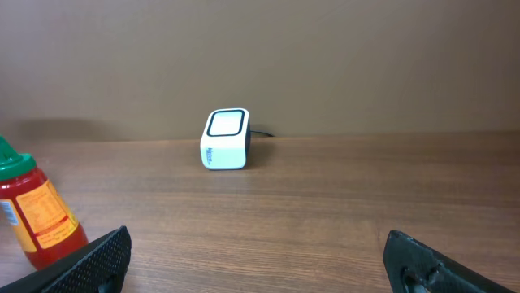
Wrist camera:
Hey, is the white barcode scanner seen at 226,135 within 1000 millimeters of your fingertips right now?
Yep
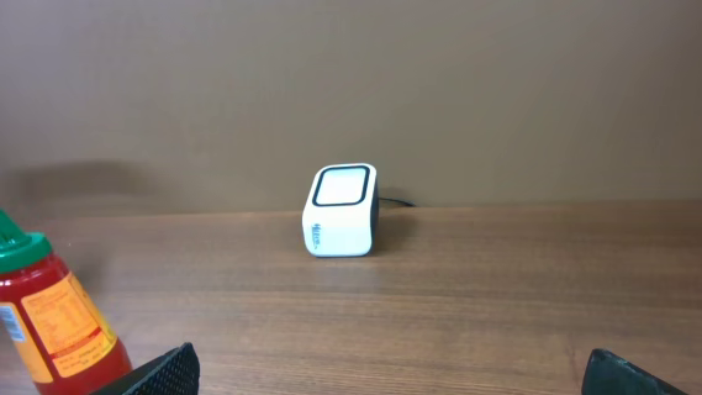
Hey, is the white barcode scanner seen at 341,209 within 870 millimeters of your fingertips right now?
Yep
